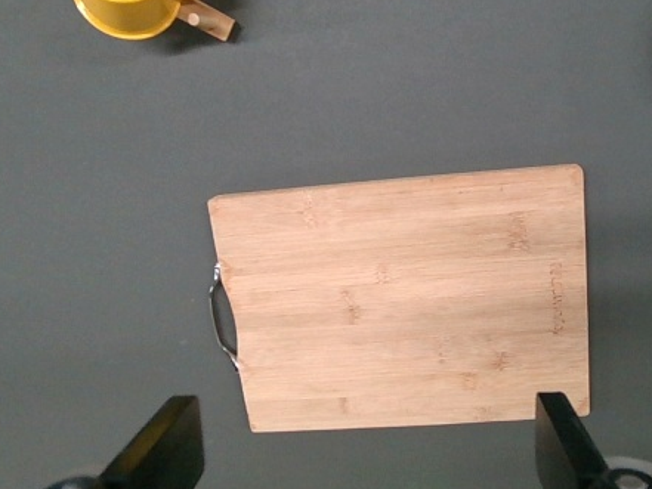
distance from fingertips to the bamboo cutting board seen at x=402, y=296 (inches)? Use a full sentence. The distance from the fingertips to the bamboo cutting board seen at x=402, y=296 is 14.2 inches.
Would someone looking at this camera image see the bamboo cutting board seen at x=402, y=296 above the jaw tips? Yes.
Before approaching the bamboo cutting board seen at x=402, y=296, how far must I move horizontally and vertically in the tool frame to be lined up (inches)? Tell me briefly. It's 0.2 inches to the right and 1.7 inches down.
